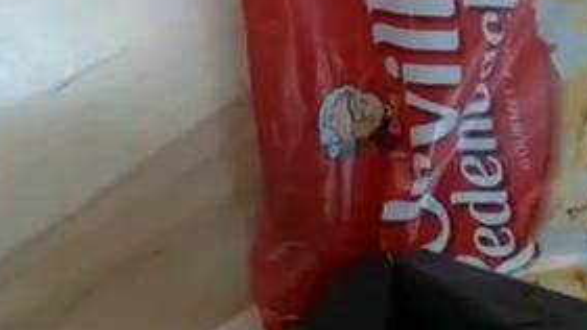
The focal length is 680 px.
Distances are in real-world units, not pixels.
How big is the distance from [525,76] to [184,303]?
0.06 meters

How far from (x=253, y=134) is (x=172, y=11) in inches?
0.72

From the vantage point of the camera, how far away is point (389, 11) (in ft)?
0.30

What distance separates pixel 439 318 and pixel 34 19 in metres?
0.06

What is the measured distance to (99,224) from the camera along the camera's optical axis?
8.4 cm

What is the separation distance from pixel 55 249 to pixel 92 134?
1.5 centimetres

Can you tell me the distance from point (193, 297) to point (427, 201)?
0.115ft

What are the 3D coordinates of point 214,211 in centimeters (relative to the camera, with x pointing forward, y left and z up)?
(8.8, 1.0, -0.6)

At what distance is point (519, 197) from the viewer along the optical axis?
10.0cm

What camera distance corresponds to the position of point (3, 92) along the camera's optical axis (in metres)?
0.08

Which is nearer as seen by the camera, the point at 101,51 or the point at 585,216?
the point at 101,51

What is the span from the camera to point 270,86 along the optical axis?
88 mm

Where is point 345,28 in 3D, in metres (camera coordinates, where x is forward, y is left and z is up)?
(0.090, -0.007, 0.018)

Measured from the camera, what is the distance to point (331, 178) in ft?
0.30

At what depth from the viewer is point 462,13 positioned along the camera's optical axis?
94mm

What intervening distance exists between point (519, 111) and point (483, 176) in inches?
0.43

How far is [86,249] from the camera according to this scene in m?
0.08

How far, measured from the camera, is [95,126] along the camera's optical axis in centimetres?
8.2

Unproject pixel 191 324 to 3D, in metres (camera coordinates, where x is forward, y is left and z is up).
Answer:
(0.088, 0.013, -0.021)

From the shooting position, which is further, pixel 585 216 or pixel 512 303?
pixel 585 216

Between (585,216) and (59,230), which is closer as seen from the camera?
(59,230)
